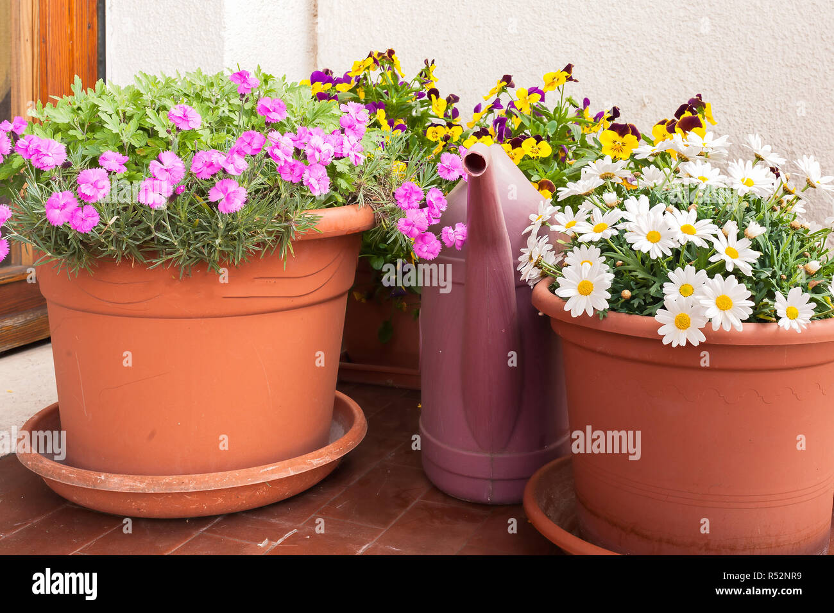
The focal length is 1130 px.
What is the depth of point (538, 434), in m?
1.117
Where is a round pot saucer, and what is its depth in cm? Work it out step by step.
Position in the image: (195, 486)
Endpoints: (22, 464), (360, 441)
Apparent size = √((360 − 22)² + (464 − 441)²) = 339 px
Physical size ≈ 31.3 cm
Depth = focal length × physical size / apparent size = 1130 × 31.3 / 339 = 104.3 cm
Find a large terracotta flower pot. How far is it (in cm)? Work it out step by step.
Position in the image: (203, 356)
Endpoints: (60, 404), (342, 311)
Apparent size = √((342 − 60)² + (404 − 311)²) = 297 px
Physical size ≈ 27.3 cm
Depth = focal length × physical size / apparent size = 1130 × 27.3 / 297 = 103.9 cm
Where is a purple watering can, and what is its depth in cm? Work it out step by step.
Position in the image: (488, 346)
Endpoints: (485, 146), (488, 501)
Apparent size = √((488 − 485)² + (501 − 146)²) = 355 px
Physical size ≈ 34.4 cm
Depth = focal length × physical size / apparent size = 1130 × 34.4 / 355 = 109.5 cm
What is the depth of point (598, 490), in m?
0.973
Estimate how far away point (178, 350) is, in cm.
101.7
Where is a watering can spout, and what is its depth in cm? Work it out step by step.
Position in the image: (489, 305)
Endpoints: (484, 145), (494, 450)
Apparent size = √((494 − 484)² + (450 − 145)²) = 305 px
Physical size ≈ 28.6 cm
Depth = focal length × physical size / apparent size = 1130 × 28.6 / 305 = 106.0 cm
